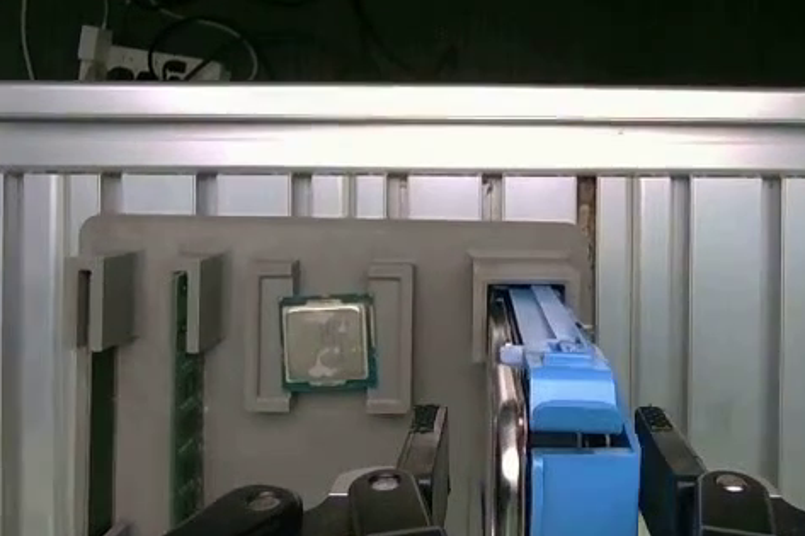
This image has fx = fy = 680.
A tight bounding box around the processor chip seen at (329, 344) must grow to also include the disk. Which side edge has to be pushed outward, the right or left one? Right.
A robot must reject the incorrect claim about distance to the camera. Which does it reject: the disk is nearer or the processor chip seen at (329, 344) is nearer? The processor chip is nearer.
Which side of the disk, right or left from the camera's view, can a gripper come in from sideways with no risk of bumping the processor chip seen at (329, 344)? Right.
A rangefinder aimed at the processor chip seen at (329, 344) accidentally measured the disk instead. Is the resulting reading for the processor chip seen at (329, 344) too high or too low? Too low.
